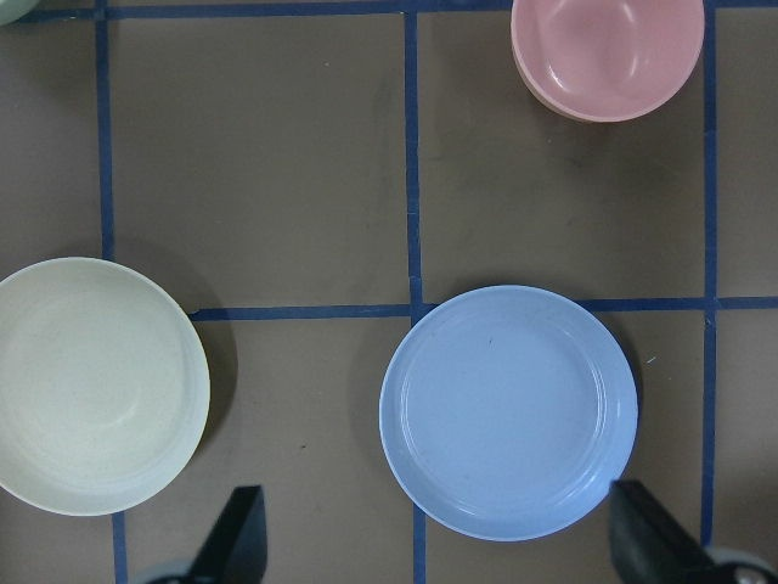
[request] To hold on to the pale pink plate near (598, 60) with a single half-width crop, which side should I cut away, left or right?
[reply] left
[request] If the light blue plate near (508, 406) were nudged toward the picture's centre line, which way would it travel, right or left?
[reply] left
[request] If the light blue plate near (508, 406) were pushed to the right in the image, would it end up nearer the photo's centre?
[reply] no
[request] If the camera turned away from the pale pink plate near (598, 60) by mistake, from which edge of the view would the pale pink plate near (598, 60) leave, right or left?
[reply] right
